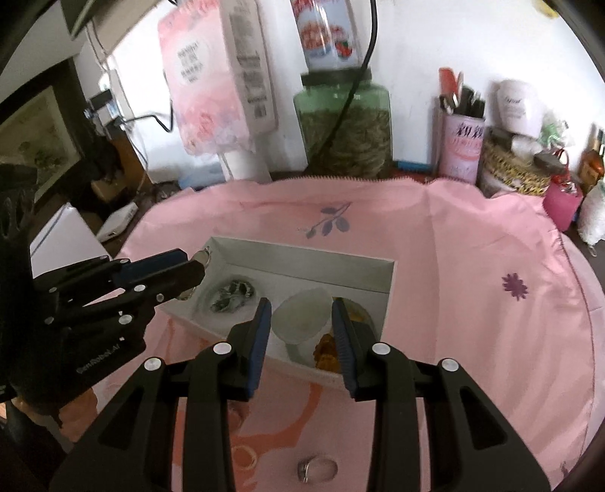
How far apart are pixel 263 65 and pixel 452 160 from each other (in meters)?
0.29

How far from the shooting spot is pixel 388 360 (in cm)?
6.6

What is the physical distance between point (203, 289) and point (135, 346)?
0.15 m

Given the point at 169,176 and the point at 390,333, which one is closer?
the point at 390,333

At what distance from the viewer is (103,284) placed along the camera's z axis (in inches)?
4.53

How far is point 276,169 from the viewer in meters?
0.42

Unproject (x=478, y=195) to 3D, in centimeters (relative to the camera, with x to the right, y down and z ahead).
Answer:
(21.2, -6.1, 21.2)

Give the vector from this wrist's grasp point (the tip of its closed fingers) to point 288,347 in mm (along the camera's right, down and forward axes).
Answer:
(-11, 46, 50)

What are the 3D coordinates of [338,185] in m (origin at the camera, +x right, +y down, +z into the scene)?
(0.044, -0.070, 0.256)

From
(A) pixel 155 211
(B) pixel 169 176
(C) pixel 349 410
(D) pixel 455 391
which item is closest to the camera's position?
(D) pixel 455 391

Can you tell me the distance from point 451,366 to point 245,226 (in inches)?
10.90

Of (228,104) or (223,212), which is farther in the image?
(223,212)

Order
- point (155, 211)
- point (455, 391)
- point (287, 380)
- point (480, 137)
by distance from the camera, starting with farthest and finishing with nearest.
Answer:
point (155, 211) > point (480, 137) > point (287, 380) > point (455, 391)

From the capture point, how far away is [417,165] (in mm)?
309

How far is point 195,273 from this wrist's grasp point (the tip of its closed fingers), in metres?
0.07

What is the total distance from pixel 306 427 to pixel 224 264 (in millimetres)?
191

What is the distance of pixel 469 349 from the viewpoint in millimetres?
137

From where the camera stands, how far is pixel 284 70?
0.27 metres

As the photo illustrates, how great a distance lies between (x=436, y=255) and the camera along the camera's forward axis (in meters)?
0.21

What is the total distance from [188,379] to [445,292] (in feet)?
0.67

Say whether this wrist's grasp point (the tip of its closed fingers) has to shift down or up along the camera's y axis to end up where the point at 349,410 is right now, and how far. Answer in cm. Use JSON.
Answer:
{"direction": "down", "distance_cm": 8.0}

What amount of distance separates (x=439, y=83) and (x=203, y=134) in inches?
13.15

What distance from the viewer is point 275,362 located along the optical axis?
140mm

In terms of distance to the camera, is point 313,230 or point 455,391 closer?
point 455,391

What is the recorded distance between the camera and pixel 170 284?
116 millimetres

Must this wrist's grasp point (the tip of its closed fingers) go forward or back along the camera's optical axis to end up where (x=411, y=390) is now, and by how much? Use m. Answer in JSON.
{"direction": "back", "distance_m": 0.078}

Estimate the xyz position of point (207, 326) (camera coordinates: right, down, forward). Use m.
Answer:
(-0.090, 0.075, 0.201)
